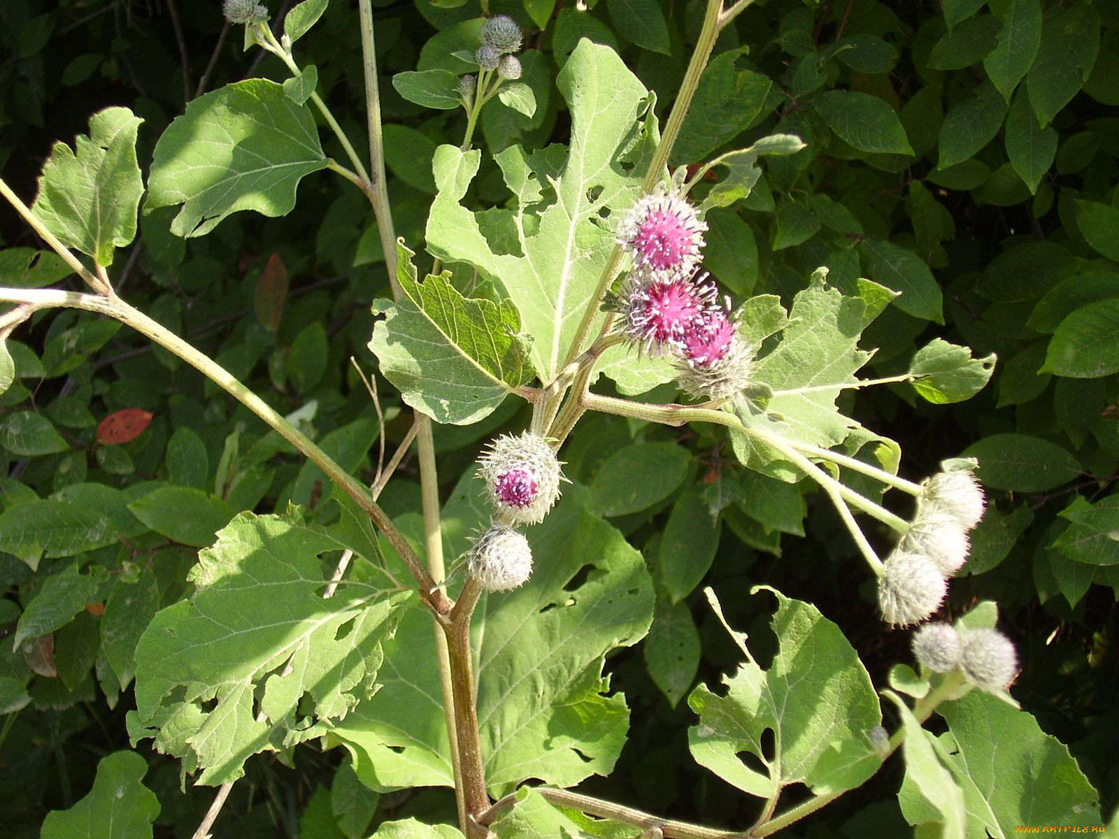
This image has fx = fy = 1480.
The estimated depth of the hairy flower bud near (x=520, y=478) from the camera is 15.1 inches.
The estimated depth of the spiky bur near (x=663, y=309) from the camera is 14.7 inches.
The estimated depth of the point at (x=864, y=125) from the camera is 21.7 inches.
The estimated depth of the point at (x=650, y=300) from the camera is 14.7 inches.
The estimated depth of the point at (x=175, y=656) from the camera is 16.8 inches.
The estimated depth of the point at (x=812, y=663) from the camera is 17.4 inches.
